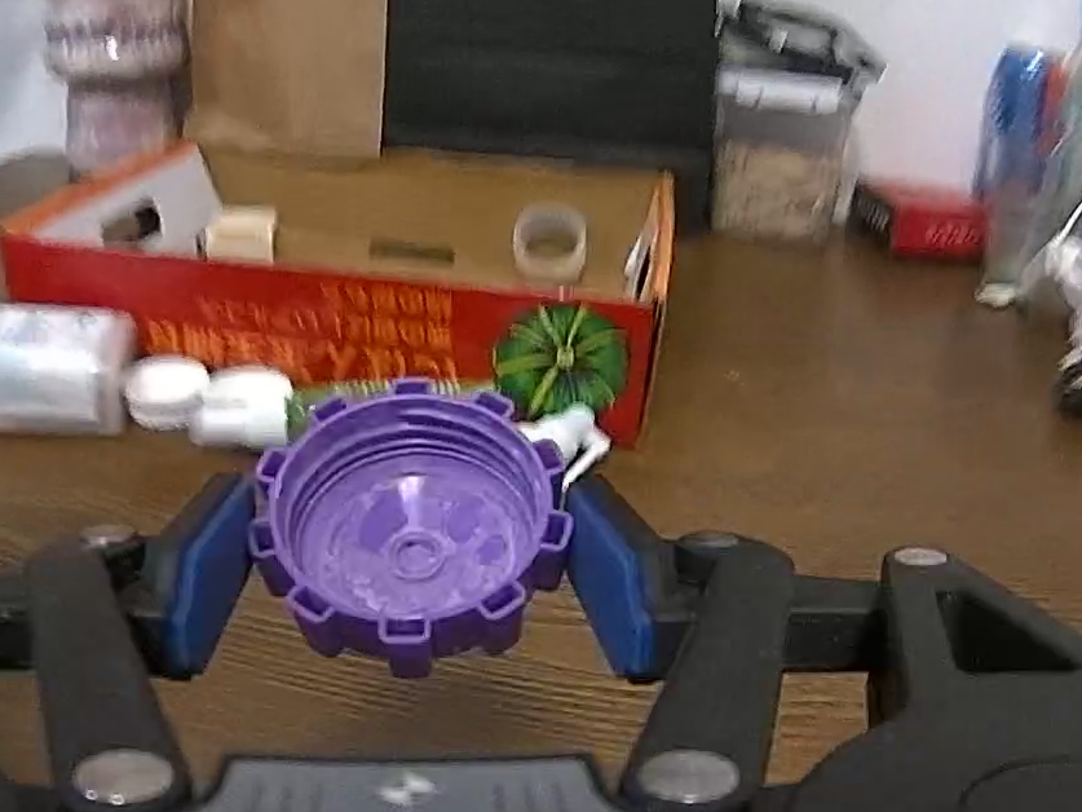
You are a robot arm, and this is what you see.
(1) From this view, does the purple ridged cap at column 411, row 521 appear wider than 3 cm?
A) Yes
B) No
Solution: A
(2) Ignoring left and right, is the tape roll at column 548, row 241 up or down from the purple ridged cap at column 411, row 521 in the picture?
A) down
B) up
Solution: B
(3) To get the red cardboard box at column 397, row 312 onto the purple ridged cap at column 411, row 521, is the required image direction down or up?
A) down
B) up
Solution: A
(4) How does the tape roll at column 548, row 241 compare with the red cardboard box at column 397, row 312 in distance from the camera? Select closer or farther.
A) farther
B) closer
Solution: A
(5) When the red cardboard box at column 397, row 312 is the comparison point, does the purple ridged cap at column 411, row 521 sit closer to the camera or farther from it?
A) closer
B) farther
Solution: A
